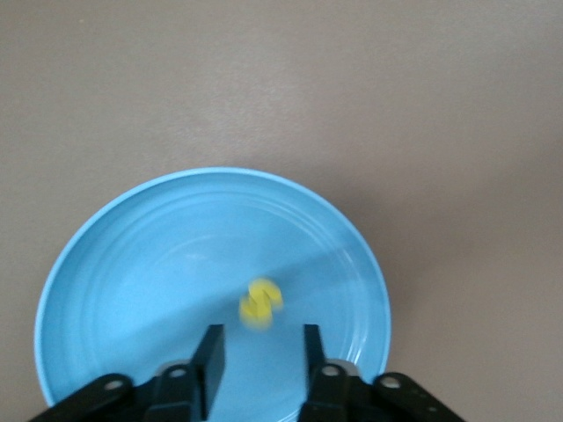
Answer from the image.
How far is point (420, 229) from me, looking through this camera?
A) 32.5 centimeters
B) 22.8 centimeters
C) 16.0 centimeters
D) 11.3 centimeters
B
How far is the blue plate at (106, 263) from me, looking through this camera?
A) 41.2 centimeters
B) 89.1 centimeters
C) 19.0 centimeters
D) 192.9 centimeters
C
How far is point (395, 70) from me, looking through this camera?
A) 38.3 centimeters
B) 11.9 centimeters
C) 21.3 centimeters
C
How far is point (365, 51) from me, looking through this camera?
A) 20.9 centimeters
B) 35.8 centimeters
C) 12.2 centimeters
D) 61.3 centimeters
A
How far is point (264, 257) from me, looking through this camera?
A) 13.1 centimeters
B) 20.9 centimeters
B
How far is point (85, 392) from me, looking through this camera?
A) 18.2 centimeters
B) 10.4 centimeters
B
